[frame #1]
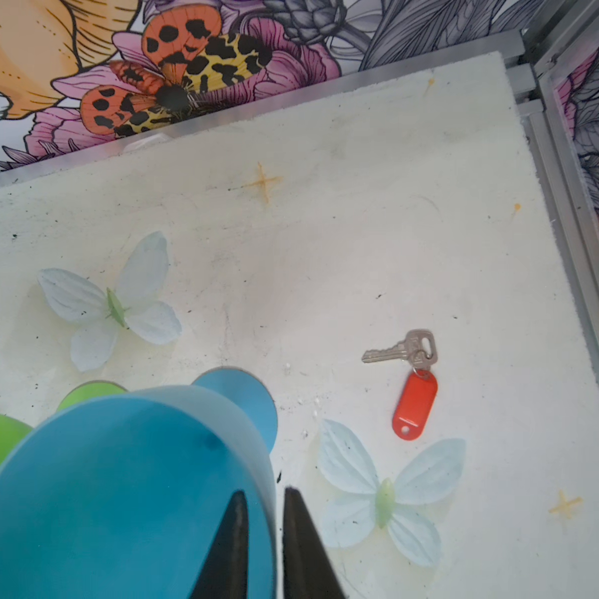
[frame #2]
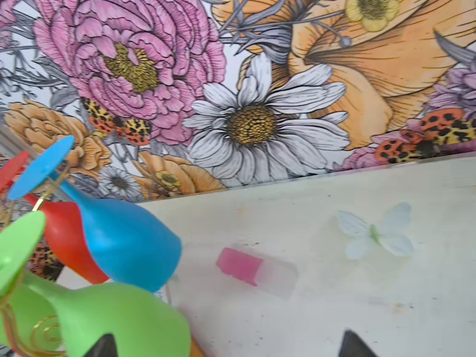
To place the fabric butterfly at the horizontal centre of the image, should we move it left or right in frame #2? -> left
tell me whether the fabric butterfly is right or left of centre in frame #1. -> left
